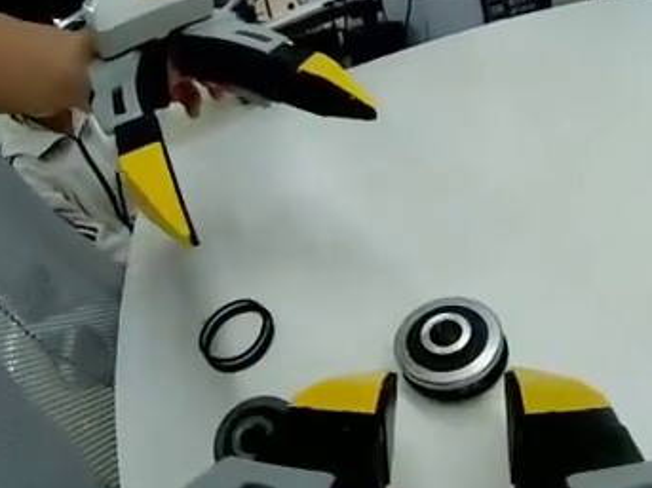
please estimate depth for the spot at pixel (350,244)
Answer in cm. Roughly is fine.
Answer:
24 cm
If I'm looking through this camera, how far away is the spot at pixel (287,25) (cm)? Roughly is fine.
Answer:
65 cm
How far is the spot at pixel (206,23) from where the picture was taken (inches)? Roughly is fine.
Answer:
8 in
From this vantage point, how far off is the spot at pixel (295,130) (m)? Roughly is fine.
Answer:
0.45 m
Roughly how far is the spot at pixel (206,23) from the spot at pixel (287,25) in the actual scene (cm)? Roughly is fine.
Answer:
51 cm
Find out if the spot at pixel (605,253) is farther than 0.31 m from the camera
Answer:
no
